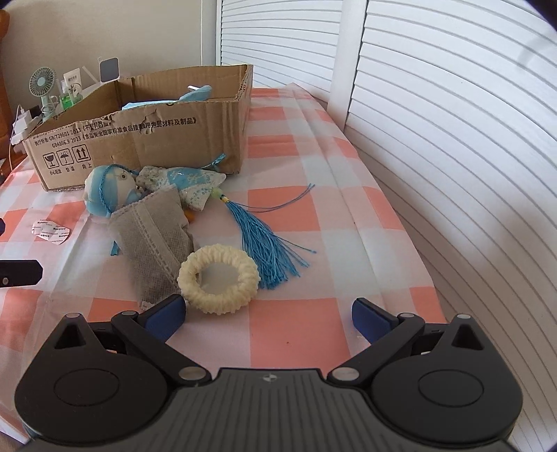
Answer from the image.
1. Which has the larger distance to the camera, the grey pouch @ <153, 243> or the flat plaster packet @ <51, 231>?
the flat plaster packet
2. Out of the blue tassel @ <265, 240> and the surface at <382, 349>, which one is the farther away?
the blue tassel @ <265, 240>
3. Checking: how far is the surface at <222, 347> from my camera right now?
5.2 in
